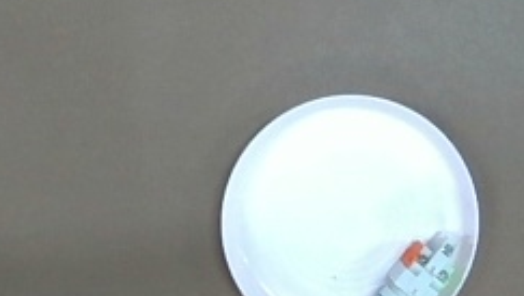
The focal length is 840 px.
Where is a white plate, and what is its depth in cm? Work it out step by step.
Position in the image: (348, 178)
Endpoints: (223, 222), (477, 222)
Span in pixels = 477 − 223 = 254 px
True span ≈ 18.3 cm
Depth = focal length × true span ÷ span in pixels = 840 × 18.3 ÷ 254 = 60.5 cm
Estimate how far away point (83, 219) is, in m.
0.62
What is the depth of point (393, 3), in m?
0.60
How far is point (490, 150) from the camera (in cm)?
60.7
